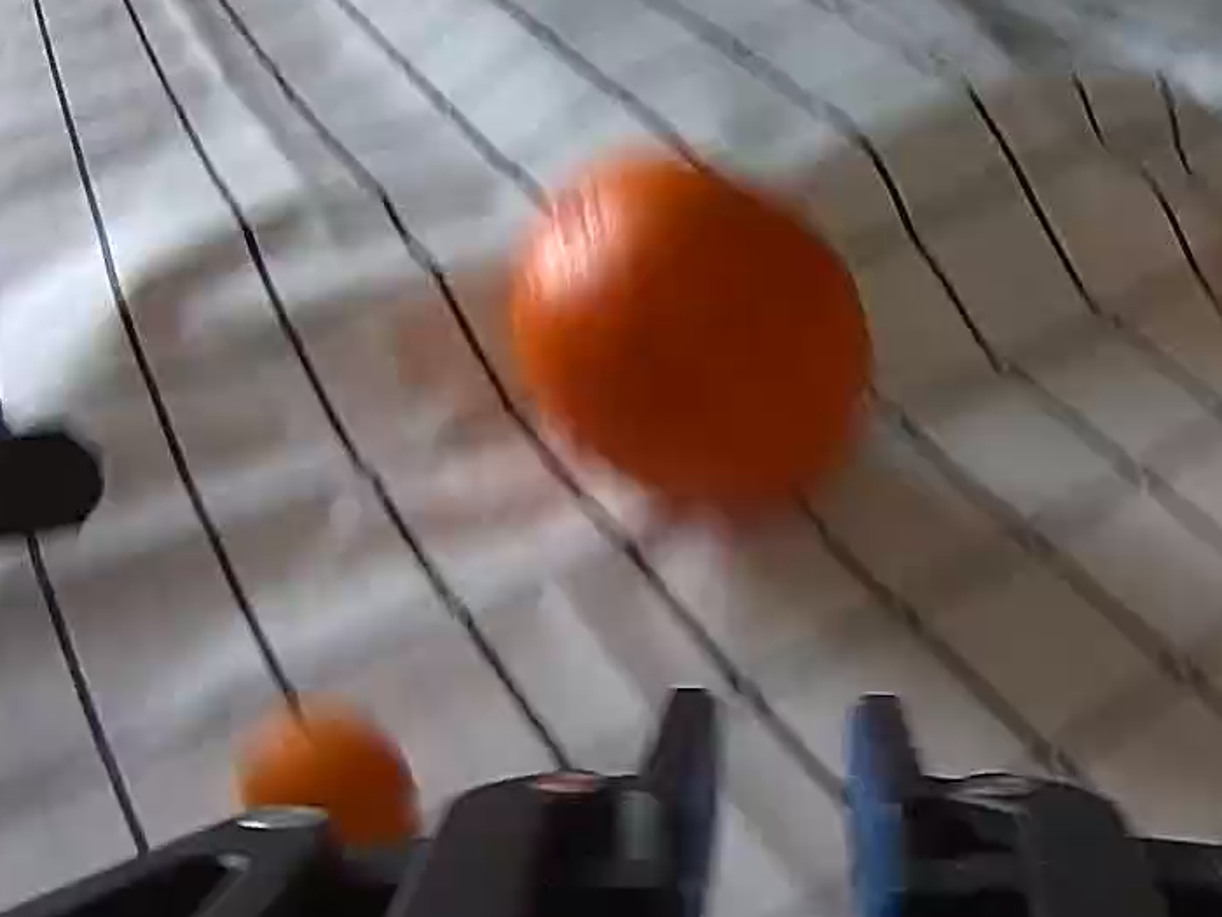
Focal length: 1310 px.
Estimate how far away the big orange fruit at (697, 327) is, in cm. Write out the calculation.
Real size ≈ 6.3 cm
Edges: (618, 473), (770, 194)
Apparent size = √((770 − 618)² + (473 − 194)²) = 318 px
Distance from the camera = focal length × real size ÷ apparent size = 1310 × 6.3 ÷ 318 = 26.0 cm
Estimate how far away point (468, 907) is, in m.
0.076
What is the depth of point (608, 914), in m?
0.086
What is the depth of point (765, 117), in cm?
34.9
